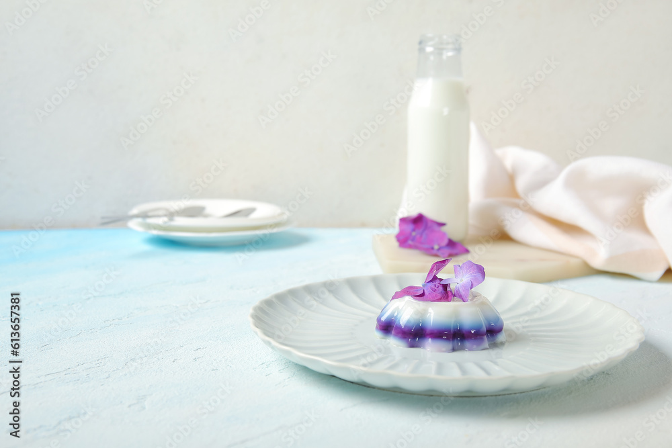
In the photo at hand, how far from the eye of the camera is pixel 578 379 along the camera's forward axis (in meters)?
0.41

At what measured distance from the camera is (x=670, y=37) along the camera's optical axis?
3.78 feet

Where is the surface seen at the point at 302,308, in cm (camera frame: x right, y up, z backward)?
(-3, -8, -56)

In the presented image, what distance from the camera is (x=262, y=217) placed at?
1.01m

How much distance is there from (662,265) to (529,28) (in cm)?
57

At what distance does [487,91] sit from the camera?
118 centimetres

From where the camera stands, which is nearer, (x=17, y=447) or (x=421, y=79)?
(x=17, y=447)

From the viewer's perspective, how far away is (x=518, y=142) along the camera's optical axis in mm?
1202

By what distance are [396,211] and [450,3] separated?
43 cm

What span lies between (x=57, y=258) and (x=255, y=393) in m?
0.62

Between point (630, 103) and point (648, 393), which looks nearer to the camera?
point (648, 393)

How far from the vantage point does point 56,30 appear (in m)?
1.12

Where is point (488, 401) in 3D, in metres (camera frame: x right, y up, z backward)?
(0.11, -0.12, -0.41)

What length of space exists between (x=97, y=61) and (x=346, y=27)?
485 millimetres

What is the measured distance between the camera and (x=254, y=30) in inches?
45.5

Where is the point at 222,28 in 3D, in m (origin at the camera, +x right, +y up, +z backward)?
(-0.22, 0.38, -1.15)

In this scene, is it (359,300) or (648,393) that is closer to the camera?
(648,393)

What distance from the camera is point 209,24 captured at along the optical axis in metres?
1.15

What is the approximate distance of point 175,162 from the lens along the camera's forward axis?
1187 mm

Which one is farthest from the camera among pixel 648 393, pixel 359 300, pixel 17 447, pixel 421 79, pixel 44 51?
pixel 44 51

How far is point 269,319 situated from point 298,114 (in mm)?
739

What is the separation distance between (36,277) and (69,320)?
9.2 inches

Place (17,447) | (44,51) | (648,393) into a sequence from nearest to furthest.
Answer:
(17,447) < (648,393) < (44,51)
